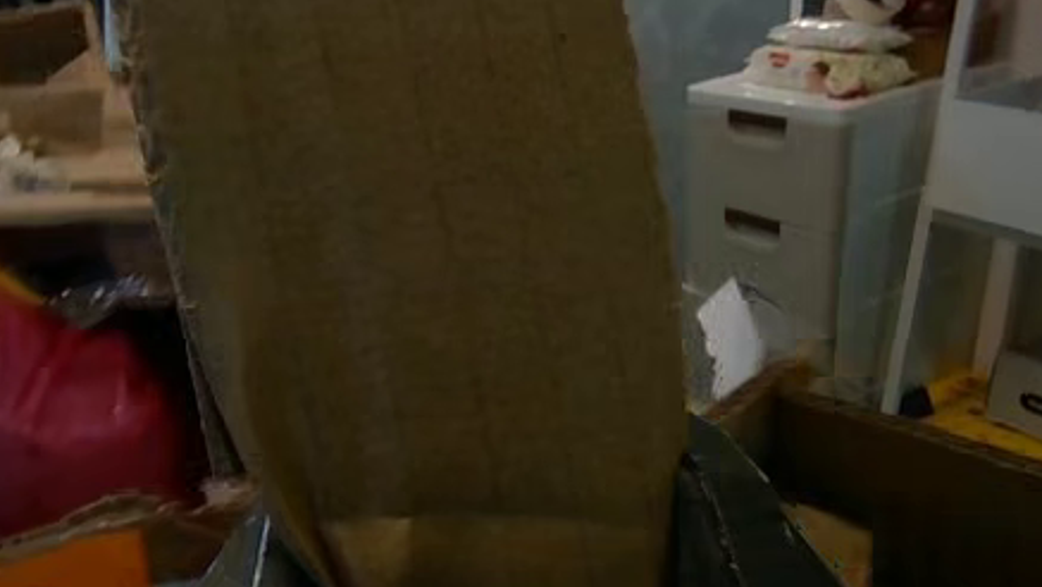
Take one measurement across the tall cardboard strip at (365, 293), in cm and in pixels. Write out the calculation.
Physical span ≈ 4.0 cm
Opposite edges: (192, 326), (668, 238)
Span in pixels = √((668 - 192)² + (326 - 238)²) = 484 px
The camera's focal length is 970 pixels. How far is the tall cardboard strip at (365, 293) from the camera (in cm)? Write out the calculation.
Distance = focal length × physical span / span in pixels = 970 × 4.0 / 484 = 8.0 cm
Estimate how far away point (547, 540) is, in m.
0.08
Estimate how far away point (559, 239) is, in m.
0.08
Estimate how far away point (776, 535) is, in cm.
7.7
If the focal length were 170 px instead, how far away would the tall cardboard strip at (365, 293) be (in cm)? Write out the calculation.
Distance = focal length × physical span / span in pixels = 170 × 4.0 / 484 = 1.4 cm
